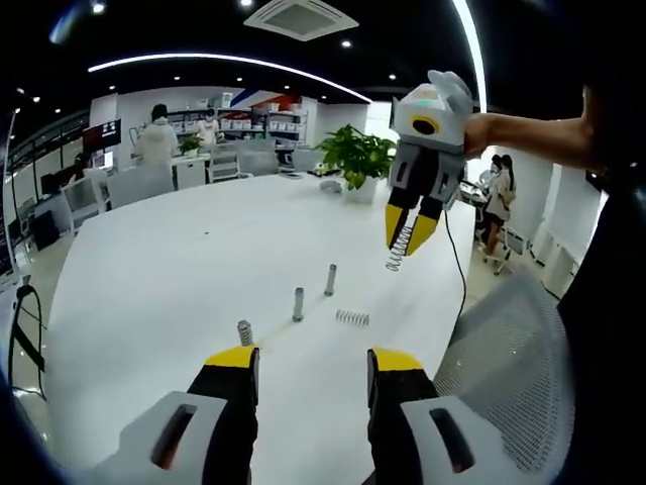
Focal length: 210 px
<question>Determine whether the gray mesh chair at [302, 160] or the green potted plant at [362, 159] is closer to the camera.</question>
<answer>The green potted plant</answer>
